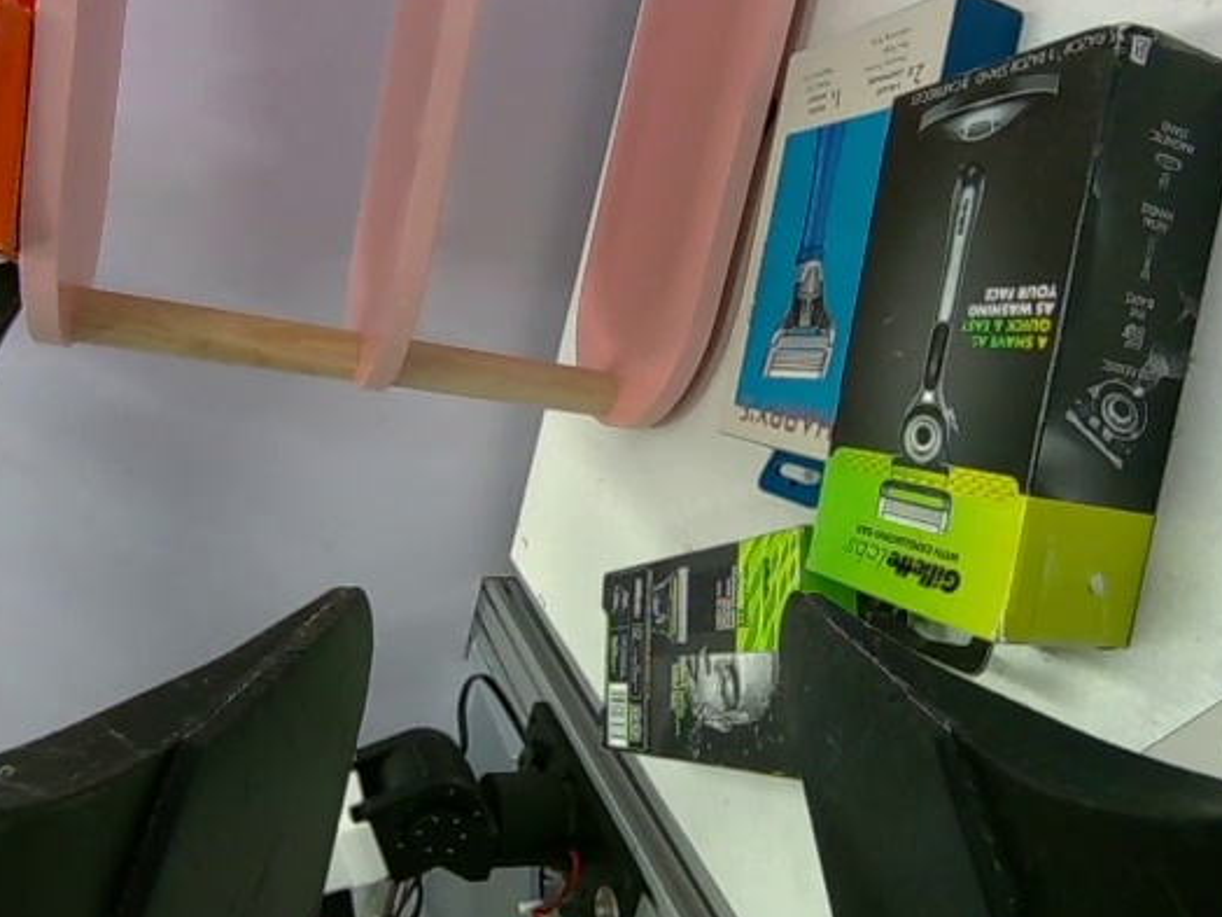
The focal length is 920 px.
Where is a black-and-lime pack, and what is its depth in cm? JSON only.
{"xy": [1050, 197], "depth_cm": 27.2}
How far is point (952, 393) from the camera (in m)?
0.299
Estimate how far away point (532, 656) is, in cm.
73.5
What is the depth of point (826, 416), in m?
0.390
